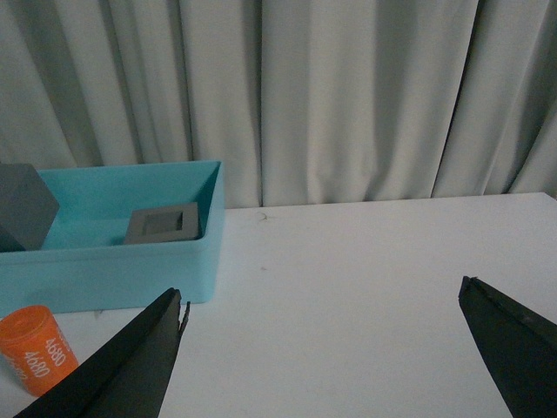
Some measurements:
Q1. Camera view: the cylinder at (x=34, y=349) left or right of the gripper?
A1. left

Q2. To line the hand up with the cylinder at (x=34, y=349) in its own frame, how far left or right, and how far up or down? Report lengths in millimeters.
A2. 231 mm to the left, 194 mm down

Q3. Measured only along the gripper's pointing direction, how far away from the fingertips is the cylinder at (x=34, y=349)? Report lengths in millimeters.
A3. around 131 mm

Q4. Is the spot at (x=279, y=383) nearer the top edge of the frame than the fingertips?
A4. no

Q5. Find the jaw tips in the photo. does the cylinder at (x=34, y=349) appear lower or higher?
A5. lower

